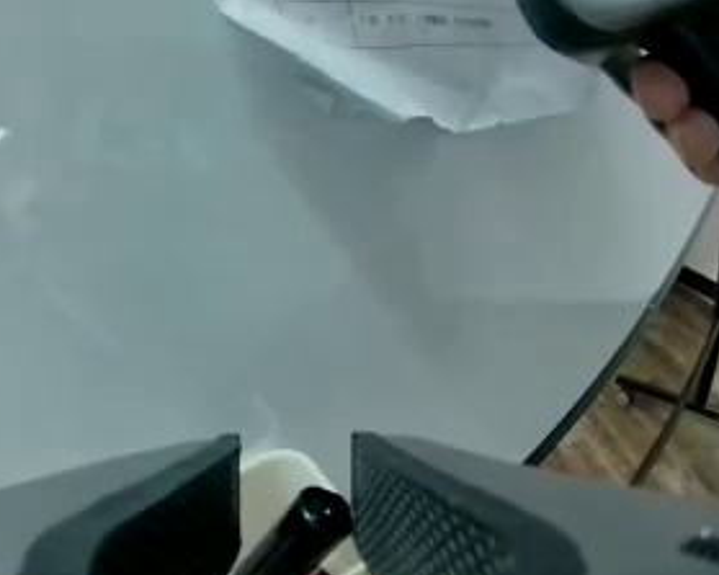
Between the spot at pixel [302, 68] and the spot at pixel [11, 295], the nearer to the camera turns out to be the spot at pixel [11, 295].
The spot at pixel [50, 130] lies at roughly 7 centimetres from the camera.
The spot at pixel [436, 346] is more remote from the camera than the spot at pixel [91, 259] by 8 centimetres.
